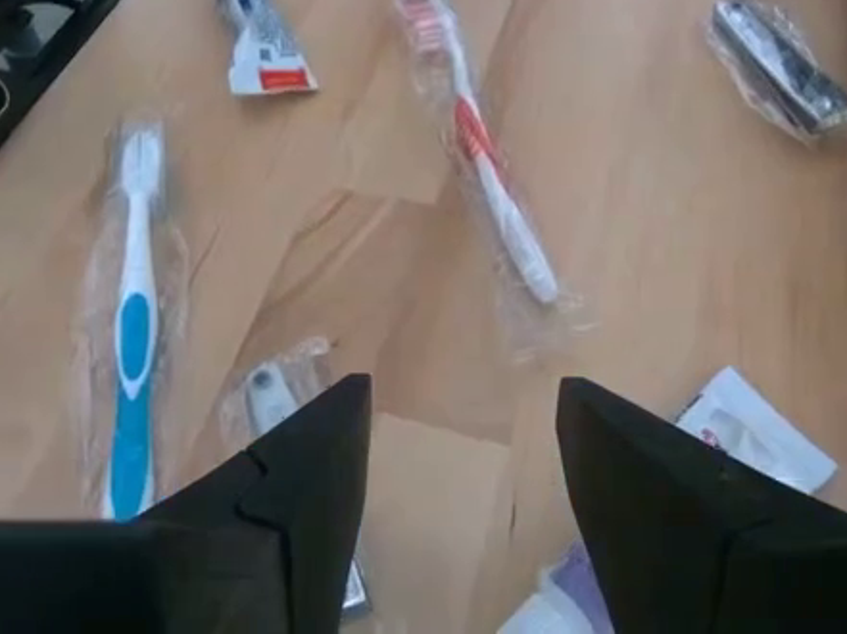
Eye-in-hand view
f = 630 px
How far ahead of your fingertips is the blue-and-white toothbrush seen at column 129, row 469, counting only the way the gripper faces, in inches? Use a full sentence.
Only counting the approach direction, the blue-and-white toothbrush seen at column 129, row 469 is forward of the fingertip plane by 2 inches.
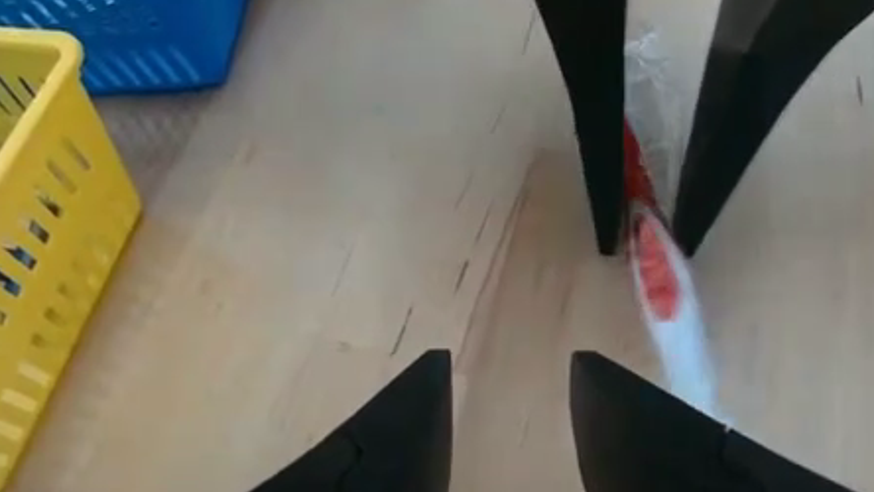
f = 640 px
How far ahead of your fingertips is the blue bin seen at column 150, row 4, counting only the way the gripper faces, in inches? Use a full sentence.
Only counting the approach direction, the blue bin seen at column 150, row 4 is forward of the fingertip plane by 4 inches.
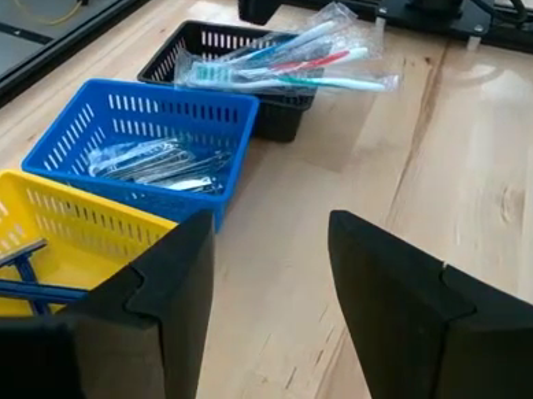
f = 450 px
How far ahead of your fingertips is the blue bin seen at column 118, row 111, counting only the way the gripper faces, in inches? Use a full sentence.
Only counting the approach direction, the blue bin seen at column 118, row 111 is forward of the fingertip plane by 11 inches.
